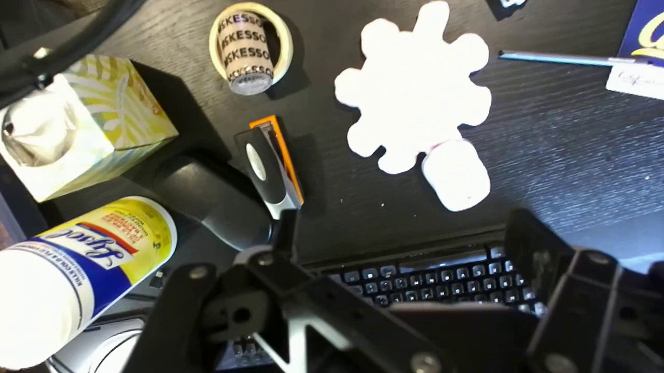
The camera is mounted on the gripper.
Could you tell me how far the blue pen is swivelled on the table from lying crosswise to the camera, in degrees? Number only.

4

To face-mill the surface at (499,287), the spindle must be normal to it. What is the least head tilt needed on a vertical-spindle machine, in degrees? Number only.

5

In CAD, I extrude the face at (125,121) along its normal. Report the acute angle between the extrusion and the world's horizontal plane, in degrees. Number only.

1

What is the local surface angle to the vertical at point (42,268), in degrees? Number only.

14

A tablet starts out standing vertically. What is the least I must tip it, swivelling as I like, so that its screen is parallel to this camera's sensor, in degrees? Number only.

74

